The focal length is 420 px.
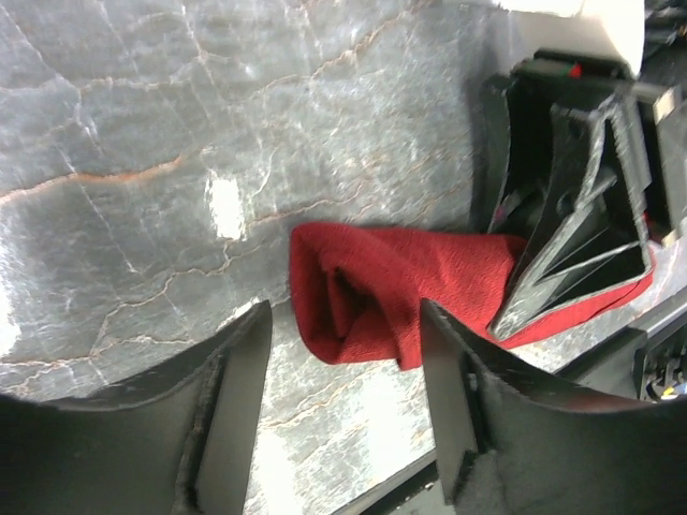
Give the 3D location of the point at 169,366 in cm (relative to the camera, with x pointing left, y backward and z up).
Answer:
(3.9, -8.9, -2.3)

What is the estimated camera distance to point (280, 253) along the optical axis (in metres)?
0.18

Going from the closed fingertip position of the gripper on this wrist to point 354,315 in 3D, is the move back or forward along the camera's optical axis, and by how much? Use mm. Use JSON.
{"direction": "forward", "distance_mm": 33}

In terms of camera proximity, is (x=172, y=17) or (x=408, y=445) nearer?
(x=172, y=17)

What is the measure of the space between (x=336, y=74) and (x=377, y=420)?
0.17 meters

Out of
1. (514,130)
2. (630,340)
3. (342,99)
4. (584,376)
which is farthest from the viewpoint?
(630,340)

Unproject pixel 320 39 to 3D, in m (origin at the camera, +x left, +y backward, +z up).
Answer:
(0.012, -0.169, 0.089)

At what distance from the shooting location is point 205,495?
0.263ft

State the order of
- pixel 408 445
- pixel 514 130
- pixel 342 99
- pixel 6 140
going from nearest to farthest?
pixel 6 140, pixel 342 99, pixel 514 130, pixel 408 445

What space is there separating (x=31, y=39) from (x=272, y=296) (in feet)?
0.37

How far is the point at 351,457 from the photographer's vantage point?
0.22 metres

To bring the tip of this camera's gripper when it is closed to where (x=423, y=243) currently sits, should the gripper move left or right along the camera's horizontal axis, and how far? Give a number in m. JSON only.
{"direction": "right", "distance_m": 0.035}

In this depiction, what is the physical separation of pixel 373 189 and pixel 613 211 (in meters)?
0.11

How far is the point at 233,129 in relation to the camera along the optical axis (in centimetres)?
15.6

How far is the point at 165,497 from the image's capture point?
0.225ft

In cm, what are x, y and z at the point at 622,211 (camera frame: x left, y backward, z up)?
(-12.0, -18.4, 2.1)

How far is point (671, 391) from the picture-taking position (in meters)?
0.44

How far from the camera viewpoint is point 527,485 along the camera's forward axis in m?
0.06

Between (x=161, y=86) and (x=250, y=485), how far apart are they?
0.550 feet

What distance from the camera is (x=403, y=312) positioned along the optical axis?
0.550ft

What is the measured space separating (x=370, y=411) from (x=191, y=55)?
0.595 feet

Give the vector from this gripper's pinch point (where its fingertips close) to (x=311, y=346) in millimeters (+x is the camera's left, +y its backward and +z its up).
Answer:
(15, -33, -19)

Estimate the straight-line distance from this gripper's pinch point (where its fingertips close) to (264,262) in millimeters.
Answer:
44

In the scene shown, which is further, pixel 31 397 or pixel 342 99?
pixel 342 99

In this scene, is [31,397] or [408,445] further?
[408,445]

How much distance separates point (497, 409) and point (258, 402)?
7.8 centimetres

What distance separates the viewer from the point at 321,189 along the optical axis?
0.18 m
